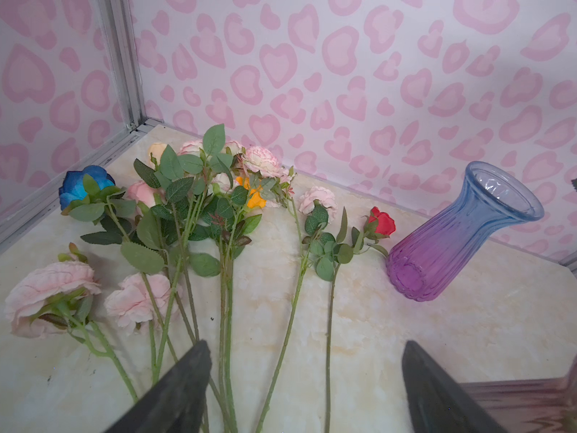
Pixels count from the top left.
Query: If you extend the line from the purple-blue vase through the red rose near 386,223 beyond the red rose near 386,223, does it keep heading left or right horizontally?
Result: Left
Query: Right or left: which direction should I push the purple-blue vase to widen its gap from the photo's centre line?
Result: Right
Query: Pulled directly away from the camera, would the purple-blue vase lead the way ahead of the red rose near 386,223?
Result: No
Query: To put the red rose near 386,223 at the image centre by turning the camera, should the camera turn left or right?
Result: Right
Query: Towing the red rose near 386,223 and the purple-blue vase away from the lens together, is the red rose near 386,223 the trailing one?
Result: No
